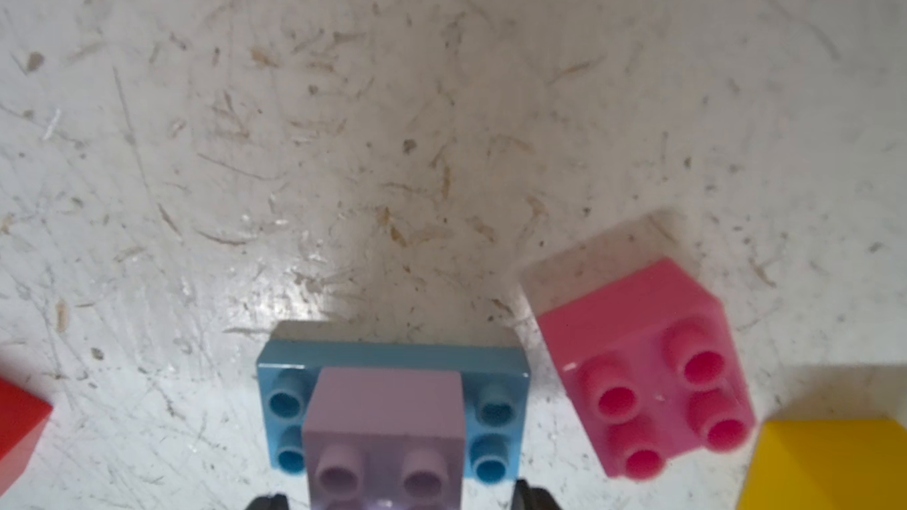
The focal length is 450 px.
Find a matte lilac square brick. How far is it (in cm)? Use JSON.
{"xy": [384, 430], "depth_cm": 8.7}
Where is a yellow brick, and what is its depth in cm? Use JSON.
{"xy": [857, 508], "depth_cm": 9.2}
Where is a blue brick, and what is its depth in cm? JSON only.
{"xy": [291, 361], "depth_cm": 10.4}
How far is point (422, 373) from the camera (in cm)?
10.1
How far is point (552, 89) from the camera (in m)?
0.09
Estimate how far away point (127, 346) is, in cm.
11.7
